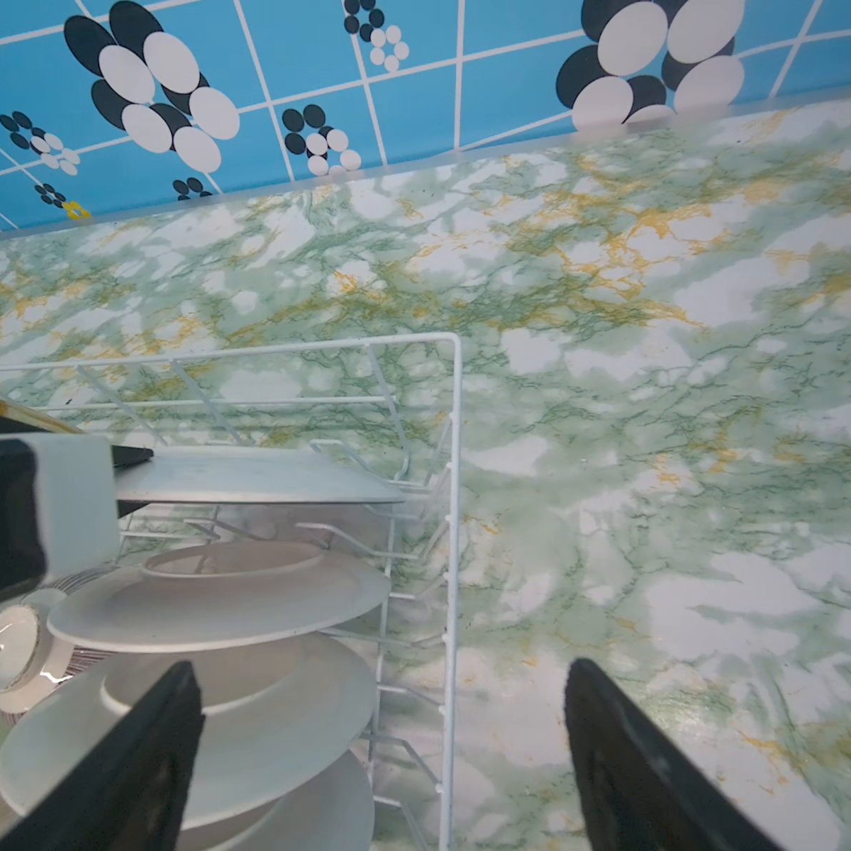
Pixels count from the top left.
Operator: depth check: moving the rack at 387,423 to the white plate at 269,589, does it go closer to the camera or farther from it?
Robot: closer
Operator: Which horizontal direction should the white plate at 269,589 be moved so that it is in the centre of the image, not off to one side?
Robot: right
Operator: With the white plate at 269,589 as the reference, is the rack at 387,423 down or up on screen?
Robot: up
